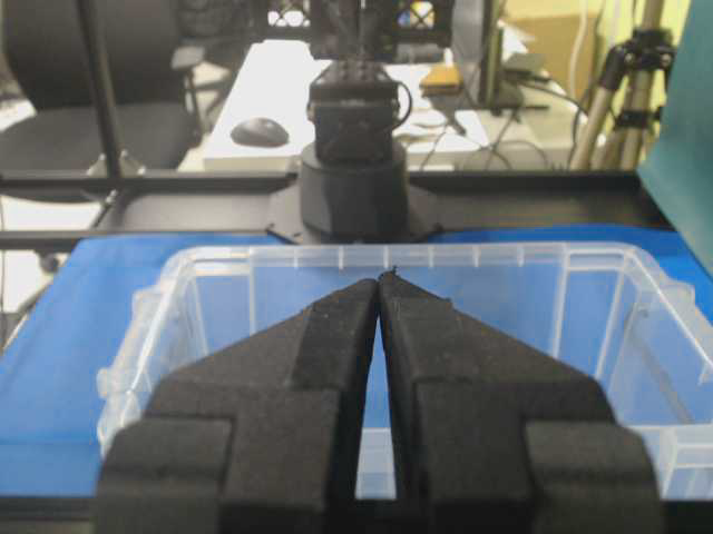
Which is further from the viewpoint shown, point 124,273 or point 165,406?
point 124,273

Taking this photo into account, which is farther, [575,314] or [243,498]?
[575,314]

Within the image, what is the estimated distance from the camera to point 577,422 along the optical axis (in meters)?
0.081

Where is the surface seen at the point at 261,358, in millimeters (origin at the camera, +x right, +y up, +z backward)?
(-13, -12, -104)

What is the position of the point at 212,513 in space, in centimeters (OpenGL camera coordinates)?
(-1.5, -2.6, -7.9)

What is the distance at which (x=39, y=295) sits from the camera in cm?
70.9

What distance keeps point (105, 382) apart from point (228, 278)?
0.125m

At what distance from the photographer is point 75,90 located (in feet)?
7.183

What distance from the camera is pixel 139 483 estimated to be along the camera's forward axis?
0.260 feet

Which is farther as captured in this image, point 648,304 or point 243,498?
point 648,304

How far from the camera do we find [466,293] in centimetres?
47.7

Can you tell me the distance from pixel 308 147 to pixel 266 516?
0.723 meters

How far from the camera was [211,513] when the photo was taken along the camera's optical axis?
0.259 ft

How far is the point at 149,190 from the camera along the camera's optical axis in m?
0.903

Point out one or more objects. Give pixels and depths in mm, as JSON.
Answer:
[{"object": "case", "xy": [657, 323], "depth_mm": 419}]

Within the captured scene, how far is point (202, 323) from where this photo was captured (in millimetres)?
479

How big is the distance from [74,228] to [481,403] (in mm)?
805

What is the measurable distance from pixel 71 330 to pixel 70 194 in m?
0.346
